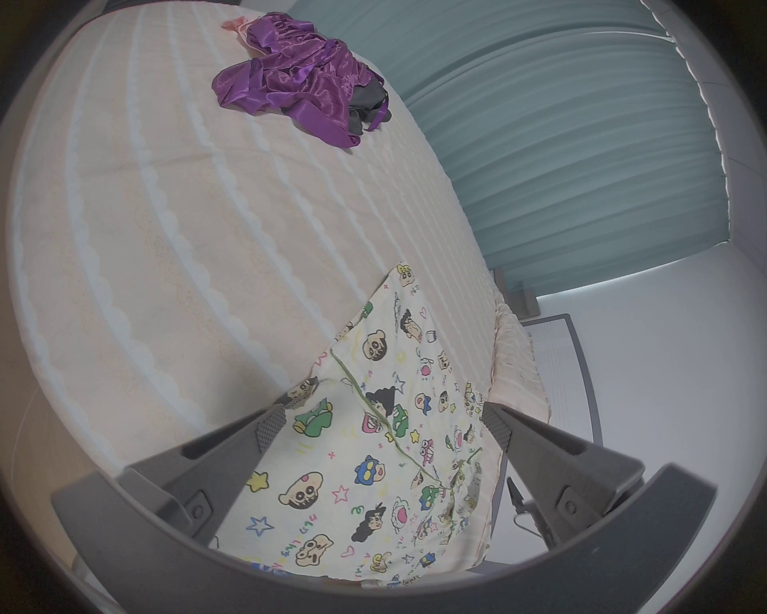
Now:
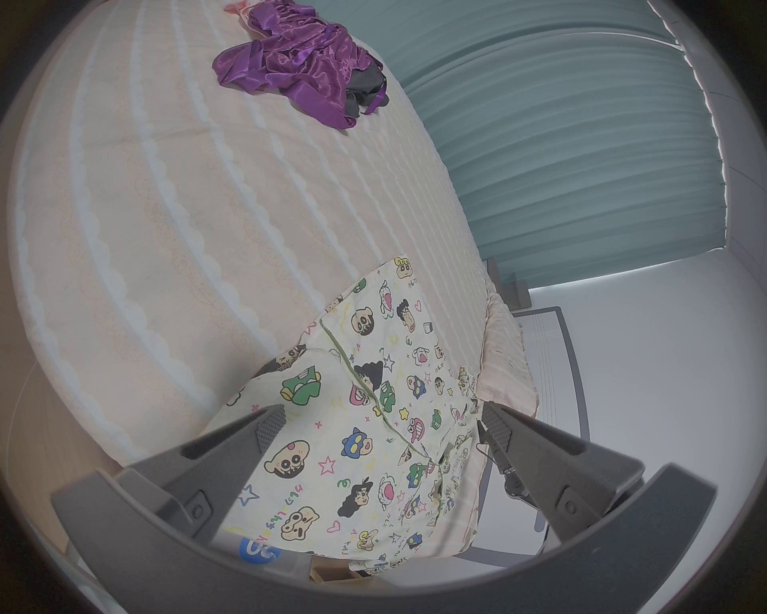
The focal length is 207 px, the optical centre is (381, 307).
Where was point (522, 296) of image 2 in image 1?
[530, 304]
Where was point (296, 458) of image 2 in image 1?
[310, 489]
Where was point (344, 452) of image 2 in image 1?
[357, 480]
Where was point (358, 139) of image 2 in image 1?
[363, 156]
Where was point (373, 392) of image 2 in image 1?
[386, 418]
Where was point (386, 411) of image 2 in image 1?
[399, 436]
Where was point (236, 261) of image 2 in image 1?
[243, 294]
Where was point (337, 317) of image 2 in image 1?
[348, 345]
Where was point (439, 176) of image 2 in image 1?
[443, 188]
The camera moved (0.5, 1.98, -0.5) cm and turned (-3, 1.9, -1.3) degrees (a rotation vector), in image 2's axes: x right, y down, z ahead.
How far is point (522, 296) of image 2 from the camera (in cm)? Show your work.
Match in image 1: (530, 304)
Lens distortion: too large to triangulate
Depth by eye ≈ 142.6 cm
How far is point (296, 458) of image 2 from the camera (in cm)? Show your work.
Match in image 1: (310, 489)
Lens distortion: too large to triangulate
Depth by eye ≈ 17.2 cm
